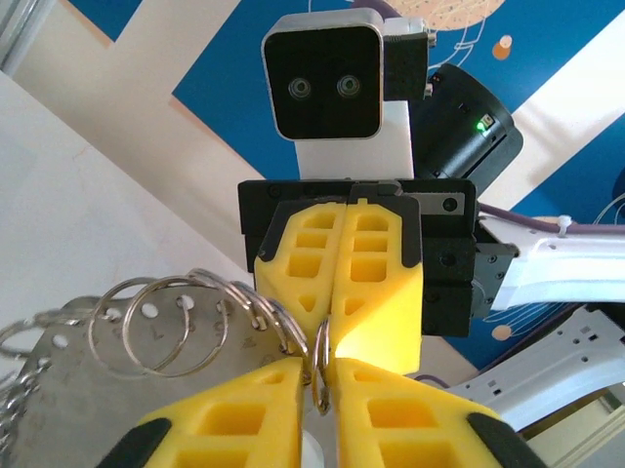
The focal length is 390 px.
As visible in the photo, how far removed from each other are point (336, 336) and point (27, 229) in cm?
42.2

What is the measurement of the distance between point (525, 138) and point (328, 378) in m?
0.646

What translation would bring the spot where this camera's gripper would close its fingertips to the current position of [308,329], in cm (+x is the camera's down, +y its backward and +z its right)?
(-1.1, -0.4, -0.3)

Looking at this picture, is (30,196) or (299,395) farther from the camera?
(30,196)

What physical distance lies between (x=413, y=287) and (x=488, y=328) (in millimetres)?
715

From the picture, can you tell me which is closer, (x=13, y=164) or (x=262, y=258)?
(x=262, y=258)

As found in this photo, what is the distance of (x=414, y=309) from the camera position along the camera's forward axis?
0.353ft

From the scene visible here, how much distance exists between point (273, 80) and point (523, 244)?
22.2 centimetres

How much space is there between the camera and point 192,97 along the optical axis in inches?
24.15

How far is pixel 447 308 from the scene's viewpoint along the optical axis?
0.164m

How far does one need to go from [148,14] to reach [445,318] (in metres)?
0.630

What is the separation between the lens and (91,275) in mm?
406

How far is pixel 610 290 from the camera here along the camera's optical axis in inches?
11.67

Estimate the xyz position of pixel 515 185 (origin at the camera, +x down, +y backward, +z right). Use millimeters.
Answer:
(-79, -636, 336)

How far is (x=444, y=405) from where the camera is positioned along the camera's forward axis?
6.7 centimetres

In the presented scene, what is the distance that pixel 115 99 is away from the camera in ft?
2.036

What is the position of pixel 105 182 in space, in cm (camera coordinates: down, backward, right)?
(-7.2, -54.2, -29.4)

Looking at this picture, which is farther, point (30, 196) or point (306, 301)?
point (30, 196)

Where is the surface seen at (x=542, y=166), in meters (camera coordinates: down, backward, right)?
(-0.110, -0.622, 0.375)

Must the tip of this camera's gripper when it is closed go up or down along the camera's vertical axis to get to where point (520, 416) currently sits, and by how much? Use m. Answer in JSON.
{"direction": "down", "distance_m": 0.148}

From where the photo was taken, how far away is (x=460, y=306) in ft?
0.535

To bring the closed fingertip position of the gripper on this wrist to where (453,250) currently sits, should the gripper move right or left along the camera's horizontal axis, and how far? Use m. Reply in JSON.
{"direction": "right", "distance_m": 0.057}

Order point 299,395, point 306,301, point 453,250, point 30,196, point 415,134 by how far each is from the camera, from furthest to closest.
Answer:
1. point 30,196
2. point 415,134
3. point 453,250
4. point 306,301
5. point 299,395

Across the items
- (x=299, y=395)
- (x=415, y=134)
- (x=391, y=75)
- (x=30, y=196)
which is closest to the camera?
(x=299, y=395)

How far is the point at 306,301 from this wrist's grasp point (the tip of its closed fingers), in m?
0.021

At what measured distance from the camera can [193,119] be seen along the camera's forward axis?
24.61 inches

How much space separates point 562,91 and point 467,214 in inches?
22.31
